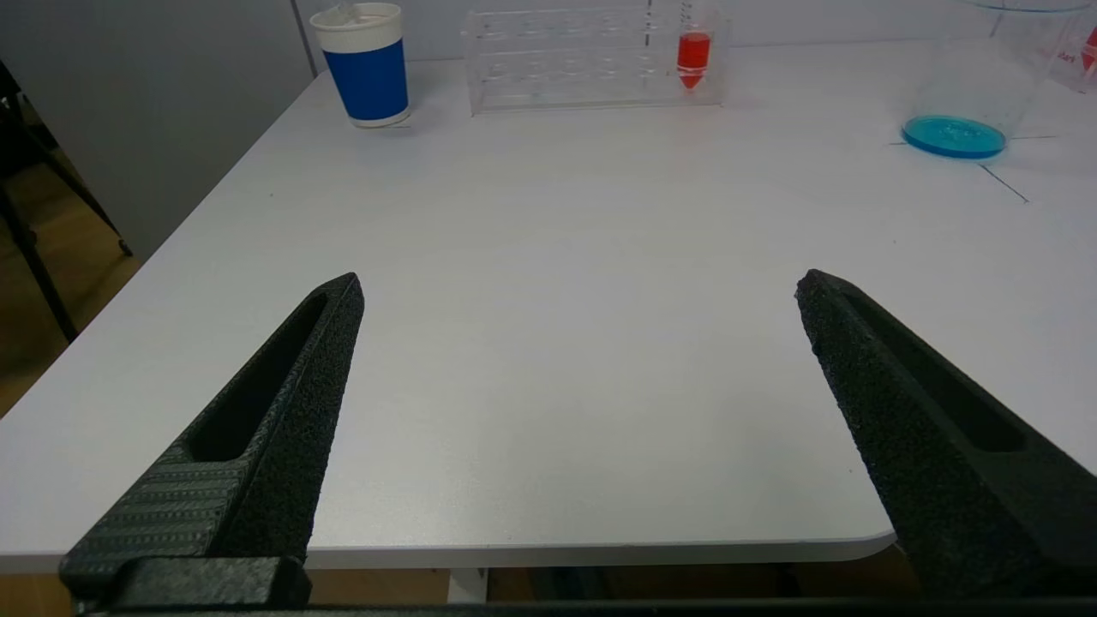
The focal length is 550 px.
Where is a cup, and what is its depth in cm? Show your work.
Position in the image: (360, 31)
Opposite edges: (333, 77), (403, 49)
Size in the image = sqrt((403 - 333)**2 + (77 - 49)**2) = 75 px
Physical size ~ 6.8 cm
Depth = focal length * physical size / size in the image = 550 * 6.8 / 75 = 49.9 cm
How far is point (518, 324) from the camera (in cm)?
30.9
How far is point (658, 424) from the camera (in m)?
0.25
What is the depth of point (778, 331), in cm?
29.3
